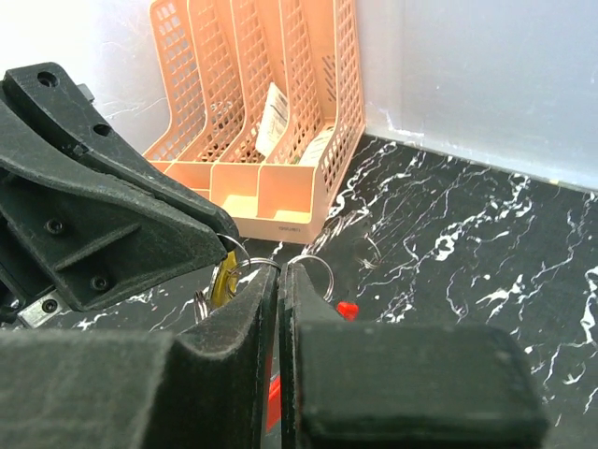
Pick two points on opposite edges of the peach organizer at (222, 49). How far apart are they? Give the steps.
Physical size: about 35.5 cm
Edges: (171, 121), (364, 121)
Apparent size = 364 - 171 = 193 px
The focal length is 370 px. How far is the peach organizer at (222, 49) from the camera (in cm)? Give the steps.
Distance from the camera = focal length * physical size / apparent size = 370 * 35.5 / 193 = 68.1 cm
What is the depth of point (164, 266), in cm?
14.3
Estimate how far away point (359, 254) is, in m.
0.479
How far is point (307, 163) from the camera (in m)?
0.596
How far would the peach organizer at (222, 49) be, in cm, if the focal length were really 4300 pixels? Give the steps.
Distance from the camera = focal length * physical size / apparent size = 4300 * 35.5 / 193 = 790.9 cm
